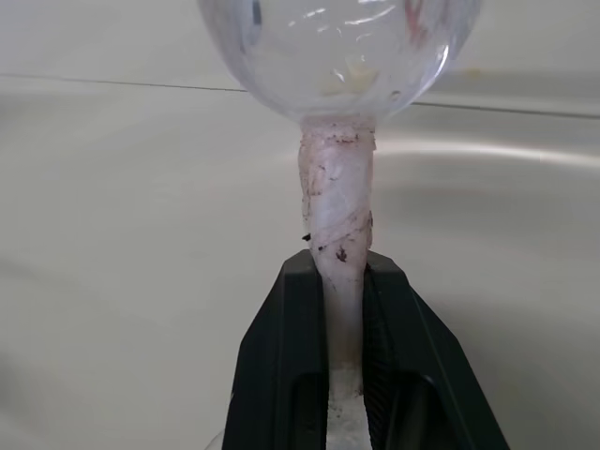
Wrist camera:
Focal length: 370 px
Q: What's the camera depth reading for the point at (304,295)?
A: 0.069 m.
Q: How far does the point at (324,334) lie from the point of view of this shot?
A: 0.063 m.
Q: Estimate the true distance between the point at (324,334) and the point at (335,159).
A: 0.036 m.
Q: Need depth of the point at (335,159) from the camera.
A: 0.078 m.
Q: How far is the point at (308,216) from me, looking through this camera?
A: 0.081 m.
